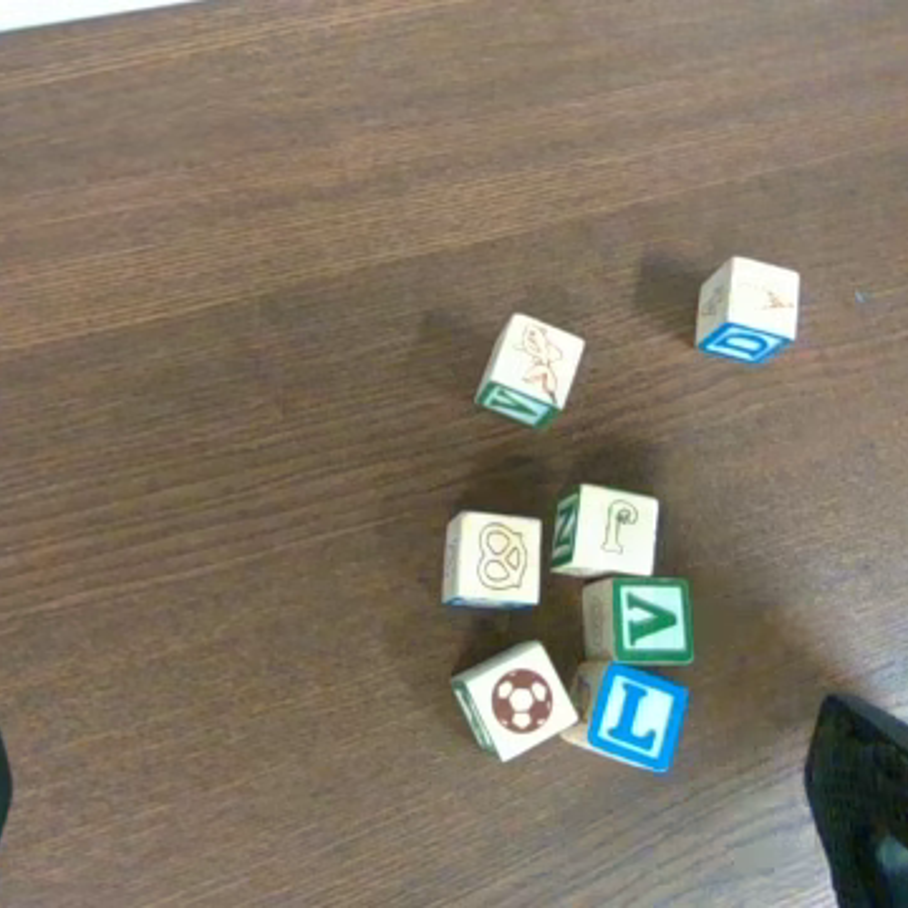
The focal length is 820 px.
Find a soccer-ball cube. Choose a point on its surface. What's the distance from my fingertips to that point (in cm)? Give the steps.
Where the fingertips would meet: at (406, 746), depth ~ 9.5 cm
Soccer-ball cube: at (515, 699), depth ~ 27.8 cm
Forward = object depth - fingertip depth = 27.8 - 9.5 = 18.3 cm
Right of the fingertips ~ 3.5 cm
Down from the fingertips ~ 4.9 cm
Total distance = sqrt(forward**2 + right**2 + down**2) = sqrt(18.3**2 + 3.5**2 + 4.9**2) = 19.3 cm
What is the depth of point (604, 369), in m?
0.350
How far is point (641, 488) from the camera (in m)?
0.339
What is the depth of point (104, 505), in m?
0.307
